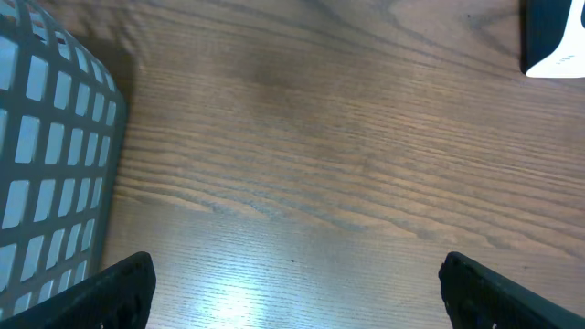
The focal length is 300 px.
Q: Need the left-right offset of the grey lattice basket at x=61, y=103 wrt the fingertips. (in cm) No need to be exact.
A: 15 centimeters left
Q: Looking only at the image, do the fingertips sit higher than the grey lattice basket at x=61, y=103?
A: no
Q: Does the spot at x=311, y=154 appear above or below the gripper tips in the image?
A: above
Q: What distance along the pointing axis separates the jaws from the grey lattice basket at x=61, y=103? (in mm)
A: around 115 millimeters
